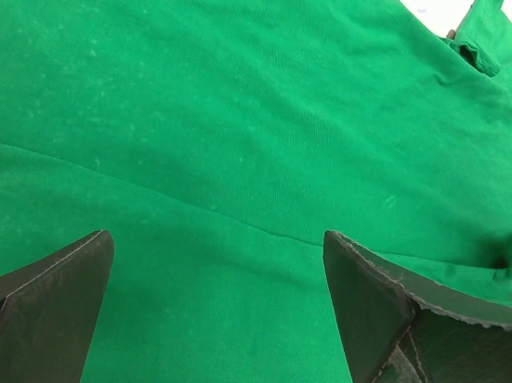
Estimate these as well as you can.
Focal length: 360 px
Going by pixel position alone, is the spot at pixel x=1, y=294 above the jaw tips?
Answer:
no
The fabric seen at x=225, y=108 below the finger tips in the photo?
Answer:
no
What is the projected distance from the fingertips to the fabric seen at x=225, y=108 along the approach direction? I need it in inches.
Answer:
4.3
